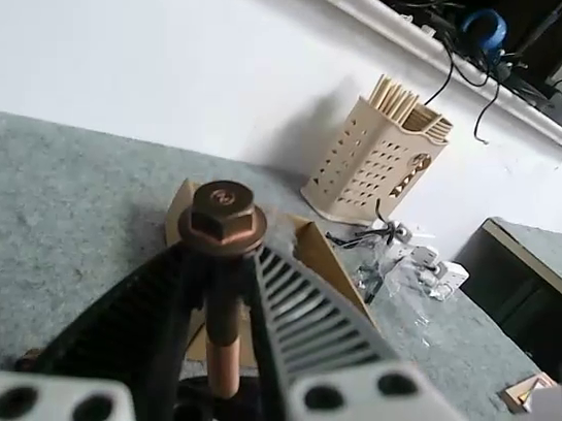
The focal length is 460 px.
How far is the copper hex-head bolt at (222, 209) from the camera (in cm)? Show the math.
Real size ≈ 1.9 cm
Endpoints: (222, 181), (222, 255)
Size in the image = 255 - 181 = 74 px
Depth = focal length * real size / size in the image = 460 * 1.9 / 74 = 11.8 cm
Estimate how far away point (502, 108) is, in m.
0.900
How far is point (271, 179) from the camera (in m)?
0.662
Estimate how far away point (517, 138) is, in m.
1.000
